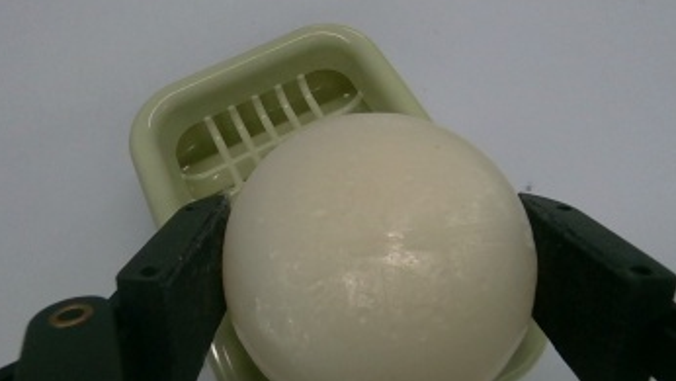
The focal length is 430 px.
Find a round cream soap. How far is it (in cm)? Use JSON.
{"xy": [381, 249], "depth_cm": 7.2}
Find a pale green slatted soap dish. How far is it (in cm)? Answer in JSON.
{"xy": [223, 114], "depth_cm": 14.3}
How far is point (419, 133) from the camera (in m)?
0.08
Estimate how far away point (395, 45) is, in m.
0.18
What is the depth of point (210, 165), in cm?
14.2
